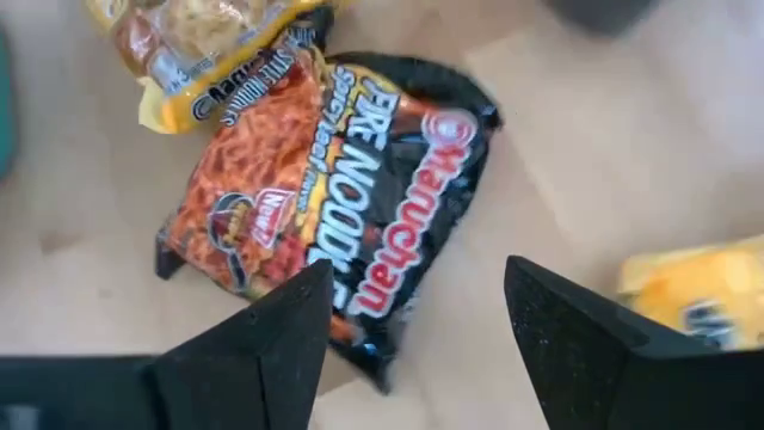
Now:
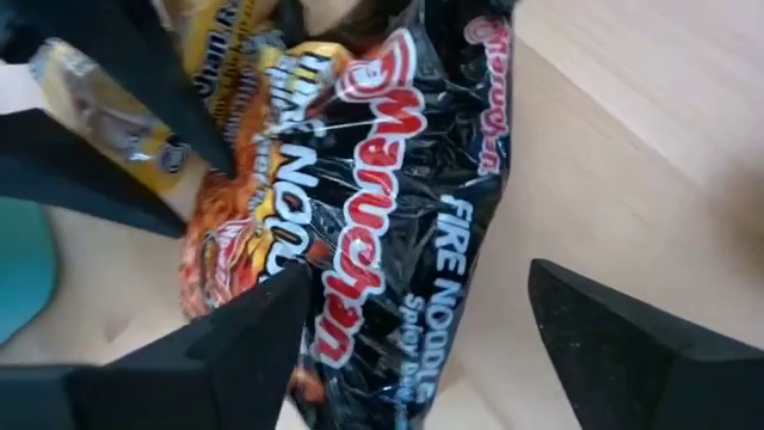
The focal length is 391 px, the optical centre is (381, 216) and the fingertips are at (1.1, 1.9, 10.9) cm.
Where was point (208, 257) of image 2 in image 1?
[238, 215]
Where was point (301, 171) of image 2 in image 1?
[359, 170]
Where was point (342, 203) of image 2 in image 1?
[394, 204]
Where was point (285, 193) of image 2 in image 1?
[342, 183]
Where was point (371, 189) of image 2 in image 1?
[419, 201]
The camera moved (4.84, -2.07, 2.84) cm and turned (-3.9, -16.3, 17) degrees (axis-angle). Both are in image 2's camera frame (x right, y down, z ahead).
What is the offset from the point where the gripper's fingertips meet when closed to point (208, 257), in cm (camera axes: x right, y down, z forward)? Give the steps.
In image 1: (238, 215)
Lens distortion: small
Corrected for the turn = (238, 215) rotated by (3.9, 16.3, -17) degrees = (355, 213)
Disparity in x = 355 - 208 = 147 px
Pixels from centre = 355 - 381 = -26 px
Depth = (focal length × move right - pixels from centre × move ahead) / disparity = (391 × 4.84 - (-26) × 2.84) / 147 = (1892.44 - (-73.84)) / 147 = 1966.28 / 147 = 13.4 cm
Right of the camera = (x - centre x) × depth / focal length = (208 - 381) × 13.4 / 391 = -5.9 cm
Down from the camera = (y - centre y) × depth / focal length = (257 - 216) × 13.4 / 391 = 1.4 cm
Offset = (right, down, depth) - fingertips = (-5.9, 1.4, 13.4) - (1.1, 1.9, 10.9) = (-7.0, -0.5, 2.5) cm
Between the fingers? no
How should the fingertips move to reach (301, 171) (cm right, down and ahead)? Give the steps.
In image 1: (359, 170)
Lens distortion: small
Corrected for the turn = (359, 170) rotated by (3.9, 16.3, -17) degrees = (453, 134)
Disparity in x = 453 - 301 = 152 px
Pixels from centre = 453 - 381 = 72 px
Depth = (focal length × move right - pixels from centre × move ahead) / disparity = (391 × 4.84 - 72 × 2.84) / 152 = (1892.44 - 204.48) / 152 = 1687.96 / 152 = 11.1 cm
Right of the camera = (x - centre x) × depth / focal length = (301 - 381) × 11.1 / 391 = -2.3 cm
Down from the camera = (y - centre y) × depth / focal length = (171 - 216) × 11.1 / 391 = -1.3 cm
Offset = (right, down, depth) - fingertips = (-2.3, -1.3, 11.1) - (1.1, 1.9, 10.9) = (-3.4, -3.2, 0.2) cm
Between the fingers? no
